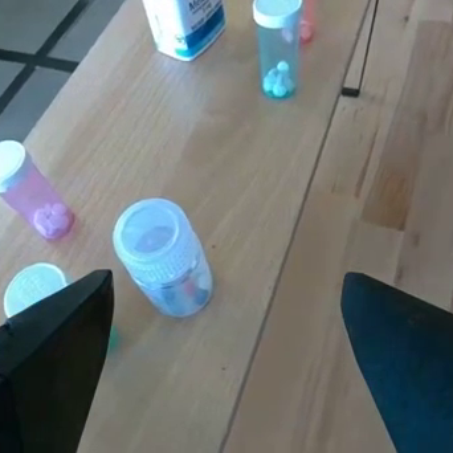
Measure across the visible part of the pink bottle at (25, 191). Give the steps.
Physical size ≈ 2.2 cm
Opposite edges: (9, 204), (44, 178)
Size in the image = √((44 - 9)² + (204 - 178)²) = 44 px
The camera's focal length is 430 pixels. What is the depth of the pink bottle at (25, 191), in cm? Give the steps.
Distance from the camera = focal length · physical size / size in the image = 430 · 2.2 / 44 = 21.5 cm
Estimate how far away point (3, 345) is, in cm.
6.6
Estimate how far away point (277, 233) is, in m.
0.228
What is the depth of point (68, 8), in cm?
217.3
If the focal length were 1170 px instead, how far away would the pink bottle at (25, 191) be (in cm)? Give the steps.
Distance from the camera = focal length · physical size / size in the image = 1170 · 2.2 / 44 = 58.5 cm
